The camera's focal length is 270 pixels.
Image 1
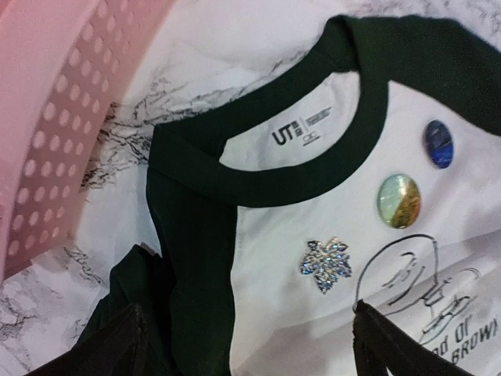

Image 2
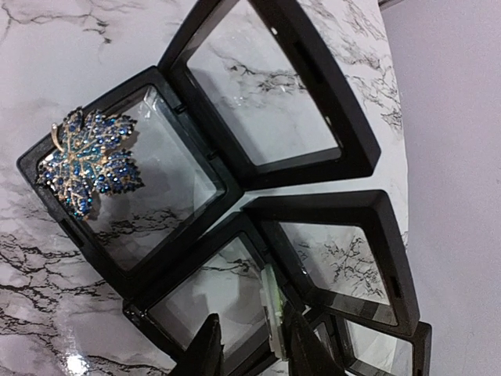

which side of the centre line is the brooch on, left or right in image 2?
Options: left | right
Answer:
left
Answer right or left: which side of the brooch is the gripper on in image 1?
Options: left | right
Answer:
left
